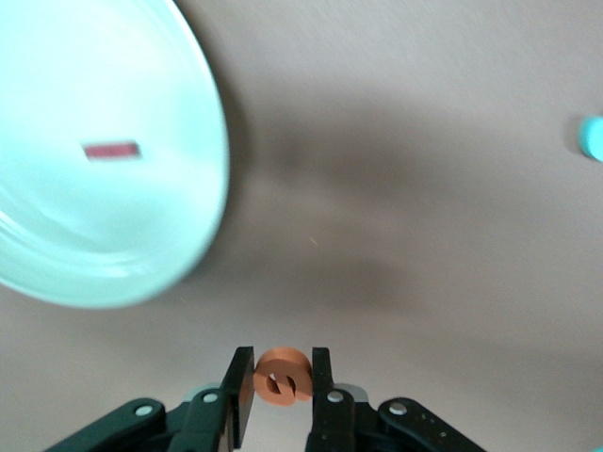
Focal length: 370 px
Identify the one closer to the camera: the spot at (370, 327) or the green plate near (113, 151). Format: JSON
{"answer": "green plate near (113, 151)"}
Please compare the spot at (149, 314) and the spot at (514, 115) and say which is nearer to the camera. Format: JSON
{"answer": "spot at (514, 115)"}
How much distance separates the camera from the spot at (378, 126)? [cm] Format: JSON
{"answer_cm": 17.9}
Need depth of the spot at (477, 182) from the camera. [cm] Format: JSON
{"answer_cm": 18.5}
